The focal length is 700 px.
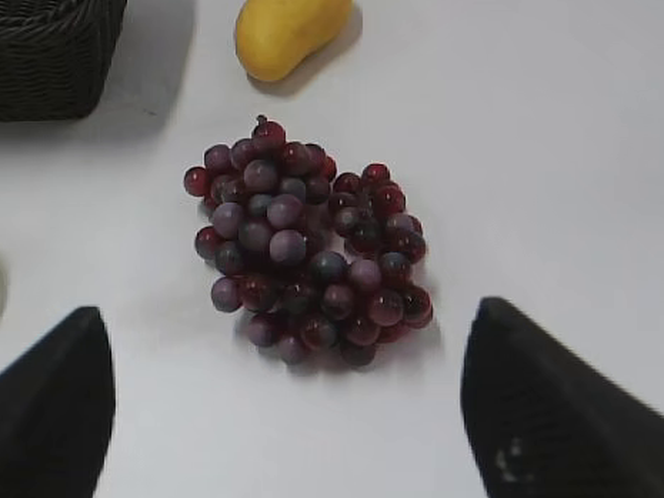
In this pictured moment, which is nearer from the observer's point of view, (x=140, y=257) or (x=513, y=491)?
(x=513, y=491)

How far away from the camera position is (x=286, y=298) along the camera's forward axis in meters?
0.339

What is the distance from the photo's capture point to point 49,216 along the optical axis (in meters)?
0.415

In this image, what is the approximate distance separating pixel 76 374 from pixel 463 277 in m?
0.313

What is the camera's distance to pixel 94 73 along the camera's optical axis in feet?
1.427

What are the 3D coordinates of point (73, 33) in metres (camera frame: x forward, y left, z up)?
(0.377, 0.143, 0.119)

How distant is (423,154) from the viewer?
0.441m

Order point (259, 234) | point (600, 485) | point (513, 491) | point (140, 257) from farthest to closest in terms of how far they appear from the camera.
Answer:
point (140, 257) > point (259, 234) > point (513, 491) > point (600, 485)

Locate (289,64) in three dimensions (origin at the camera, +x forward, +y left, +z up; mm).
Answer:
(458, 28, 122)

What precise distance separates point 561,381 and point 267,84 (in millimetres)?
410

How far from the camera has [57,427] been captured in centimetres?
9.2

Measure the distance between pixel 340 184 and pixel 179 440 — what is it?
167 mm

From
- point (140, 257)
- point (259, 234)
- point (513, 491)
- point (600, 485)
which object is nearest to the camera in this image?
point (600, 485)

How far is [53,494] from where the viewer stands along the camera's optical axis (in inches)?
3.61

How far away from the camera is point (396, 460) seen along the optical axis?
0.337 m

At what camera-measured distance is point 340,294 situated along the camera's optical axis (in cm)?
33.0

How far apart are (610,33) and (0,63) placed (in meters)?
0.405

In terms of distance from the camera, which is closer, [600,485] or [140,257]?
[600,485]

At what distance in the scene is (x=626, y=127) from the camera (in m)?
0.453

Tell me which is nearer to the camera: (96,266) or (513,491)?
(513,491)

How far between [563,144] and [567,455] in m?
0.385

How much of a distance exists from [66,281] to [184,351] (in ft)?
0.275

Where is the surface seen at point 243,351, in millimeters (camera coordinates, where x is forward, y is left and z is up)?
(366, 46, -53)
